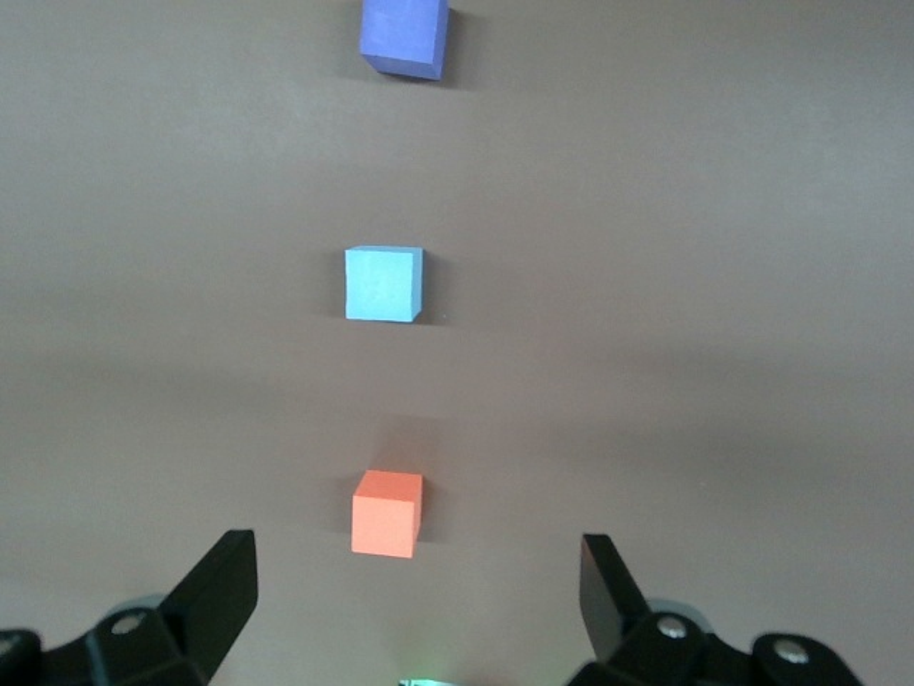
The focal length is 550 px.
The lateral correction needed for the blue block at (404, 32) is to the left.
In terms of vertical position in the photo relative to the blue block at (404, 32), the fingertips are further down.
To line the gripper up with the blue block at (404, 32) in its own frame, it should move 3.0 cm left and 27.4 cm up.
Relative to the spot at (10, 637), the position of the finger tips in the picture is higher.
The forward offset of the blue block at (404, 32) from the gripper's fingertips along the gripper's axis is 30.4 cm.
